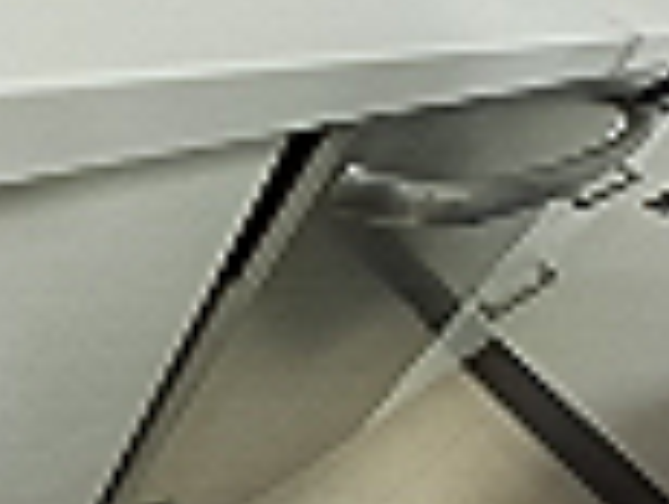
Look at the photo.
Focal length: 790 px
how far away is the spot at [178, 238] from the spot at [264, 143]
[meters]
0.071 m.

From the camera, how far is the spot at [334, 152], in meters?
0.445 m.

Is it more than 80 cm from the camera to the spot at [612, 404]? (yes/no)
Yes.

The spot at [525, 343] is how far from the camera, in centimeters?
160.1 cm.

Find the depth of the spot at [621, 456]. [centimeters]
154.5 cm.

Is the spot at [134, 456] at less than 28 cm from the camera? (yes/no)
No.

